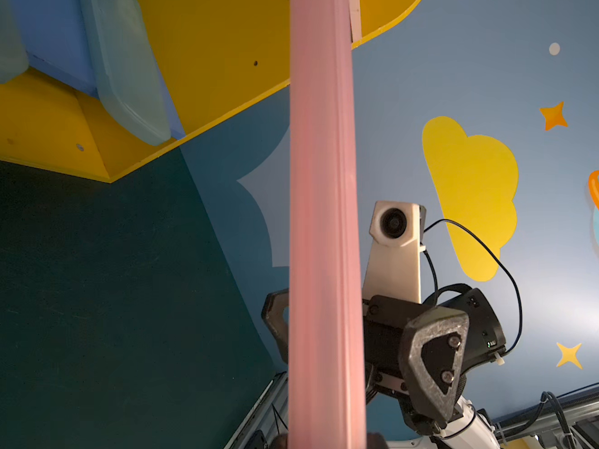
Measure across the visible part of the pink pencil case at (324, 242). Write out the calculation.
True size ≈ 1.9 cm
Edges: (290, 243), (358, 242)
Size in pixels = √((358 - 290)² + (243 - 242)²) = 68 px
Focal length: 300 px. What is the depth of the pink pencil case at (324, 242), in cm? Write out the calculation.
Depth = focal length × true size / size in pixels = 300 × 1.9 / 68 = 8.4 cm
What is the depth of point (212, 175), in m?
0.734
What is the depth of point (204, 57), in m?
0.407
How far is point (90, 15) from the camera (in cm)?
29.7
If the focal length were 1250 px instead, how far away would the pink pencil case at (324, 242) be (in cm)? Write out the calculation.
Depth = focal length × true size / size in pixels = 1250 × 1.9 / 68 = 34.9 cm
